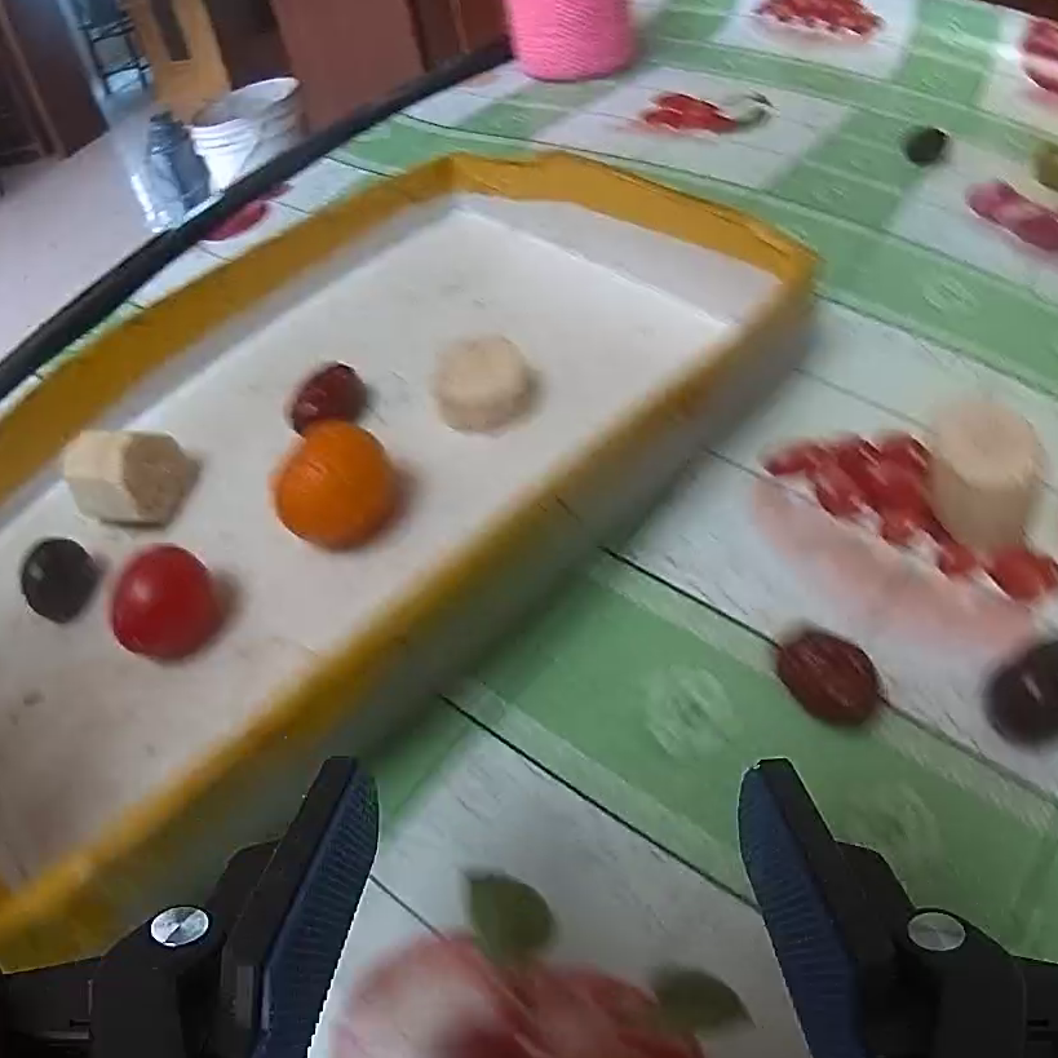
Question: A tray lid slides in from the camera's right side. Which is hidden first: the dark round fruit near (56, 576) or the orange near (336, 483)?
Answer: The orange

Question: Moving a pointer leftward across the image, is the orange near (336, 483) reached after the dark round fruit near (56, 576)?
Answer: No

